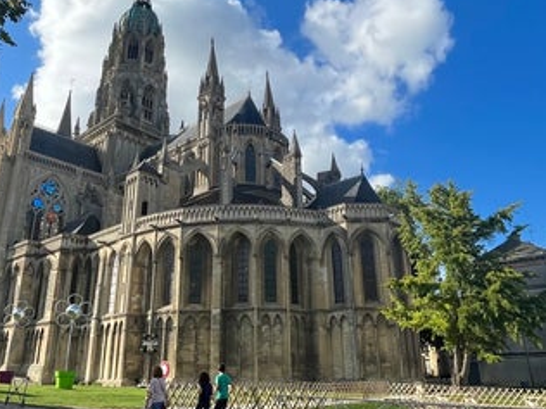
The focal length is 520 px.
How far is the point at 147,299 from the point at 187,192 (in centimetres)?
1160

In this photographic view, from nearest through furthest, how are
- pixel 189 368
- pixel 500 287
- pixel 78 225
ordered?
pixel 500 287 < pixel 189 368 < pixel 78 225

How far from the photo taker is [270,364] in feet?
89.5

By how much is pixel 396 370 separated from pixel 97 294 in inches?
718

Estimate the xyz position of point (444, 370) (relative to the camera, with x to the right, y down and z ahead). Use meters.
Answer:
(11.03, 10.70, 34.35)

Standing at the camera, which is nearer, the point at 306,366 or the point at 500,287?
the point at 500,287

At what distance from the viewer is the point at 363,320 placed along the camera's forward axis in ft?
92.2

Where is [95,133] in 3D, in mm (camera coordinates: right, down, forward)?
(-18706, -7444, 53761)

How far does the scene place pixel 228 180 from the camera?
32721 mm

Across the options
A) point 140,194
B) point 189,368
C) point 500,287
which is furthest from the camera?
point 140,194

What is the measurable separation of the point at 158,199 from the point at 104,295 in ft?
23.1

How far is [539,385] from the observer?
34.9 m

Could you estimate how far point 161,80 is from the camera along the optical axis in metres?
58.9

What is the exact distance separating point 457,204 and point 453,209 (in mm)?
297

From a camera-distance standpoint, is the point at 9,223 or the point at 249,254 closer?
the point at 249,254

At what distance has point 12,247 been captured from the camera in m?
38.9

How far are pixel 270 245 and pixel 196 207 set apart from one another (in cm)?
489

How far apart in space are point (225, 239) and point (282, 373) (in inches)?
310

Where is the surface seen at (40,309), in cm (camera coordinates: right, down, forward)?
(-1623, 735, 3560)

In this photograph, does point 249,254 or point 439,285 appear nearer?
point 439,285

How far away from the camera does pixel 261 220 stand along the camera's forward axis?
29883 mm

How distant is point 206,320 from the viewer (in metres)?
28.3

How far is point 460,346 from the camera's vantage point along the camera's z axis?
944 inches
